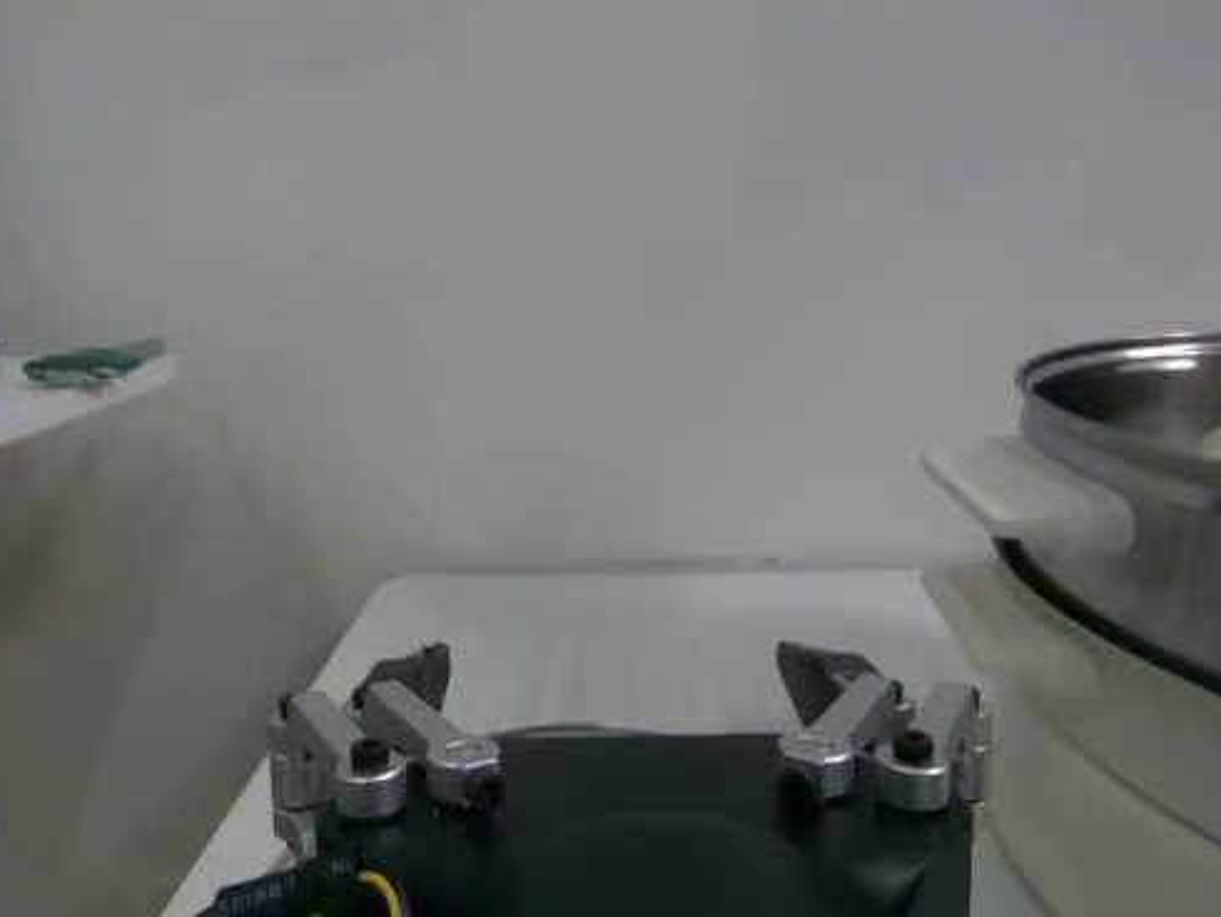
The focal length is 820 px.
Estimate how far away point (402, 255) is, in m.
0.648
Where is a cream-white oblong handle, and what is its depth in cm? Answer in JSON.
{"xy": [1027, 497], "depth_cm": 28.7}
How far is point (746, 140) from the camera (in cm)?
59.6
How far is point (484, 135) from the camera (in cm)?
61.6
